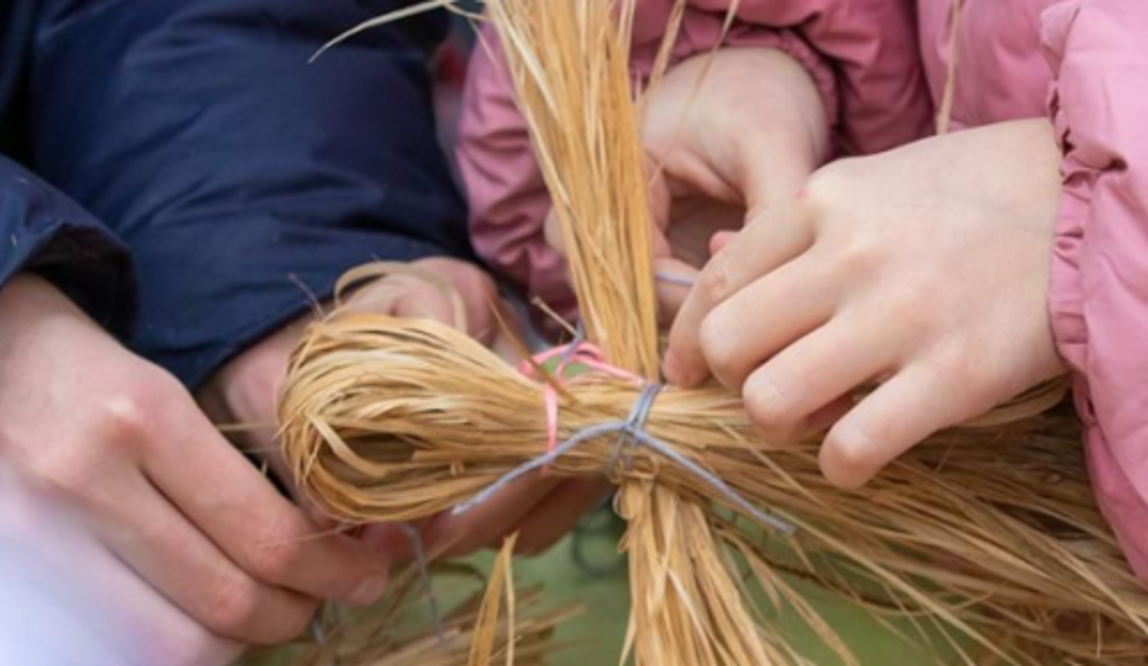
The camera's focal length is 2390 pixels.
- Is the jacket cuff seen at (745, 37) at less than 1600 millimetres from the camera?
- yes
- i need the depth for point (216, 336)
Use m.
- ~0.606 metres
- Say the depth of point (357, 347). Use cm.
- ~55.5 centimetres
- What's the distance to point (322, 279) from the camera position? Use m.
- ~0.614 metres
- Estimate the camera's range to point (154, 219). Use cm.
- ~63.7 centimetres
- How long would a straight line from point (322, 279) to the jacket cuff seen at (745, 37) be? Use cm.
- ~12.8 centimetres
